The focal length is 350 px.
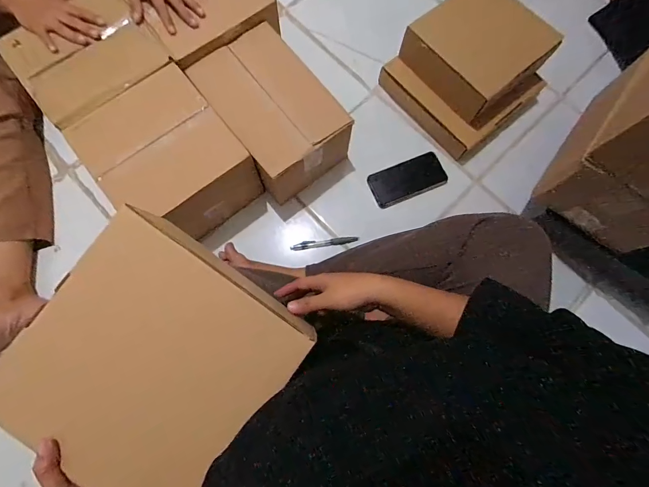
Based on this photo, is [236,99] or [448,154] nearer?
[236,99]

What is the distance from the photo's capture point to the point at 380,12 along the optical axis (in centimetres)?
95.3

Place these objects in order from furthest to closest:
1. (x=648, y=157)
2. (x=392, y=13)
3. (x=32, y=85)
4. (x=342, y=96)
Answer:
1. (x=392, y=13)
2. (x=342, y=96)
3. (x=32, y=85)
4. (x=648, y=157)

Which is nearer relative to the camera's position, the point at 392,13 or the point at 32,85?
the point at 32,85

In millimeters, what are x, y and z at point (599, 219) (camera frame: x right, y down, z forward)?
(478, -41, 604)

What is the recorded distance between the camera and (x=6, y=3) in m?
0.62

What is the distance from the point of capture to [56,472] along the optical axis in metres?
0.34

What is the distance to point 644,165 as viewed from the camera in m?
0.48

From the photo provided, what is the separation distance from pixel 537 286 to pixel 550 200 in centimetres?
24.3

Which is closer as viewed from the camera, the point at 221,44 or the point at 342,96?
the point at 221,44

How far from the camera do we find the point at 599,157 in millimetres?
524

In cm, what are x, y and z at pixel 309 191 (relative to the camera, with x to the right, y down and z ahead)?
(-3.3, -10.9, 73.2)

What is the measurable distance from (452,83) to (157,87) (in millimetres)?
551

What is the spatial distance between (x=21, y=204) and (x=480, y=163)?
39.13 inches

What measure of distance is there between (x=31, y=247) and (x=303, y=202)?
53.1cm

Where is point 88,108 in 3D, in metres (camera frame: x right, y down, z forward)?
(-0.391, -0.223, 0.575)

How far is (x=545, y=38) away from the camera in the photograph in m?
0.67

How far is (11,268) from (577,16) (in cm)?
144.5

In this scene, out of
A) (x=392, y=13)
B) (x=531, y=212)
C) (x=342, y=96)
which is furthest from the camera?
(x=392, y=13)

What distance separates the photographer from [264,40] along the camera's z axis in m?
0.65

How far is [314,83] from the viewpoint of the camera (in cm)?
63.2

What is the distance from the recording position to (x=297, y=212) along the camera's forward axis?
73.4 cm

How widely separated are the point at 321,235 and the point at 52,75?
1.810ft
